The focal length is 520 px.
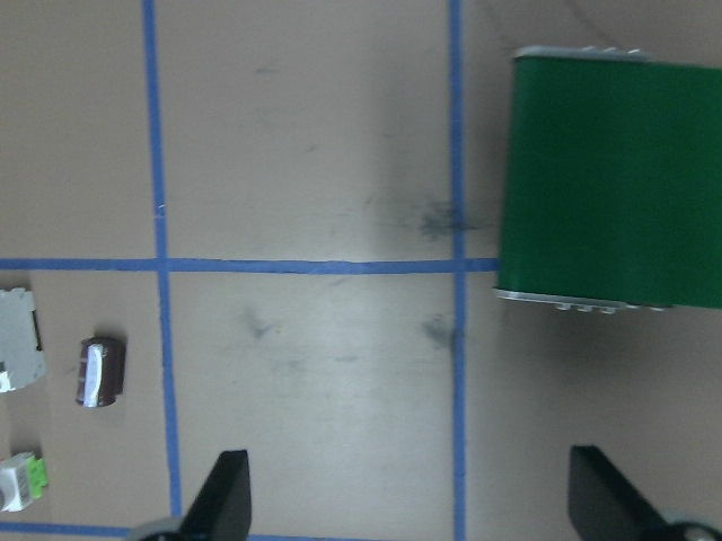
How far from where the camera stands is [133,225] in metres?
0.431

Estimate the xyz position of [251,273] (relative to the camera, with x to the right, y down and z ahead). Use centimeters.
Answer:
(-9.4, 0.3, 42.8)

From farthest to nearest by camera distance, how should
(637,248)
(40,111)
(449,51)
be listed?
(40,111) > (449,51) > (637,248)

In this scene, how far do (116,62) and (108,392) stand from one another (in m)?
0.269

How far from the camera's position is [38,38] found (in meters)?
0.423

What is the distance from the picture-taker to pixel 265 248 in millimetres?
425

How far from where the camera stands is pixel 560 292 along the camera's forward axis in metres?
0.342

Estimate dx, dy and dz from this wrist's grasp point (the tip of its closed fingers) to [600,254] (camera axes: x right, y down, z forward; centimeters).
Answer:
(14.1, -6.9, 18.0)

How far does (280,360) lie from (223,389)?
0.055m

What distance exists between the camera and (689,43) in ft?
1.272

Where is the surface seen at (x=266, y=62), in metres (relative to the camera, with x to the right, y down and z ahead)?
(-0.078, -0.164, 0.411)

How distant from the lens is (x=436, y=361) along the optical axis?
1.389ft

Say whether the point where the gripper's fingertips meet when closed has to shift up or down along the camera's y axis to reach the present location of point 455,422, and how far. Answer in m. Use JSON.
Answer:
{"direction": "down", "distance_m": 0.067}

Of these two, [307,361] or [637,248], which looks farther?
[307,361]

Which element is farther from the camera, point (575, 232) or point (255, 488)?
point (255, 488)

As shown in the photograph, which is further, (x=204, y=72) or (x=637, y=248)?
(x=204, y=72)

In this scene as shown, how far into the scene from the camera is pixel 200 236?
0.428 meters

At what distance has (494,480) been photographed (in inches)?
16.89

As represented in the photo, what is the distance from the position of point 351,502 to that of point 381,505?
0.026 meters

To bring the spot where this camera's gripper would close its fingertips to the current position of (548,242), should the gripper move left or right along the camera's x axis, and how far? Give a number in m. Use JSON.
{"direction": "right", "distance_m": 0.107}

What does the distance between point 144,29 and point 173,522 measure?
0.413 meters

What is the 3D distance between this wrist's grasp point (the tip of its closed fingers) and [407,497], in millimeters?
307

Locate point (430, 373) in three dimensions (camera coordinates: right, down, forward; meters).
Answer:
(0.052, 0.085, 0.425)

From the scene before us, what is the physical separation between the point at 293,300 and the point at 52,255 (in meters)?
0.209

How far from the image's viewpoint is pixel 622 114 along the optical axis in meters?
0.333

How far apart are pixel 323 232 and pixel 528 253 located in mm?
163

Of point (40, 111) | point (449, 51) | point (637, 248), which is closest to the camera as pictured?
point (637, 248)
